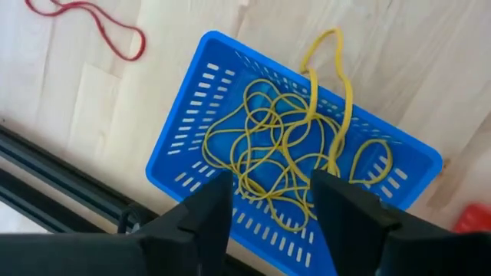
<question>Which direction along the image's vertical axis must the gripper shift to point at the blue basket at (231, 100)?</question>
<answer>up</answer>
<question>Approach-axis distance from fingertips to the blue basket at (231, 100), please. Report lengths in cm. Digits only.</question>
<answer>11.1</answer>
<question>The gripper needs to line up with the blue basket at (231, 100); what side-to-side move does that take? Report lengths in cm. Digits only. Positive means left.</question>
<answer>2.4</answer>
